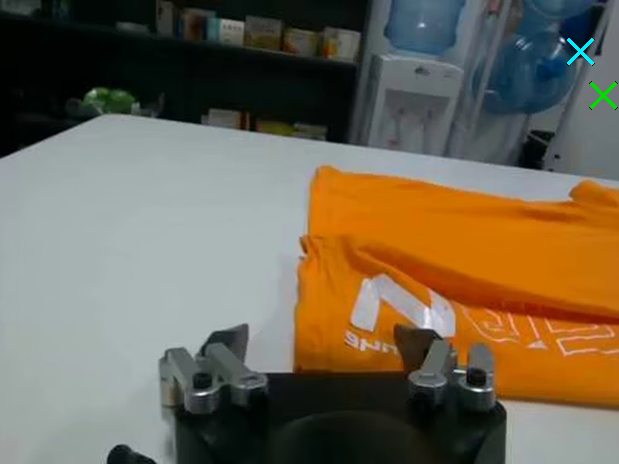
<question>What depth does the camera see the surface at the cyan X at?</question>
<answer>147 cm.</answer>
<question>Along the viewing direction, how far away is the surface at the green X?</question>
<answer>183 cm.</answer>
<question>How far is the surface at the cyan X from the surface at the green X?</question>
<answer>49 cm.</answer>
